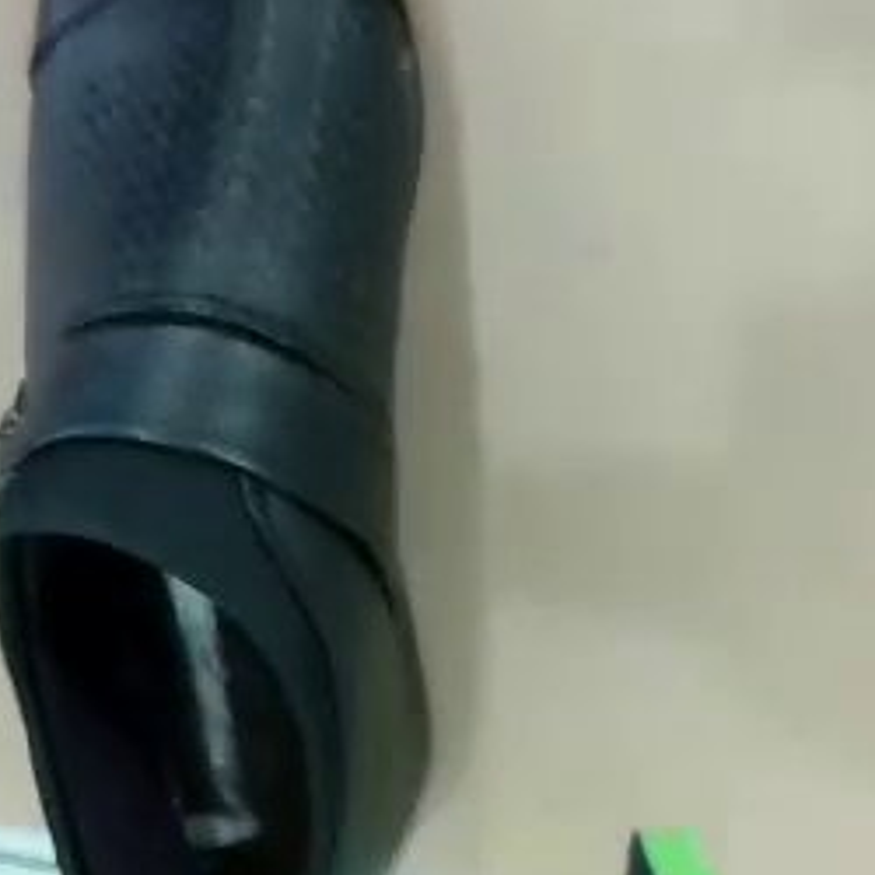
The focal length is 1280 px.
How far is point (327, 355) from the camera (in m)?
0.218
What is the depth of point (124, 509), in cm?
20.7
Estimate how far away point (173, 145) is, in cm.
22.6
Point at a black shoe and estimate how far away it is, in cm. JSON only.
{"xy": [145, 533], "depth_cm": 20.6}
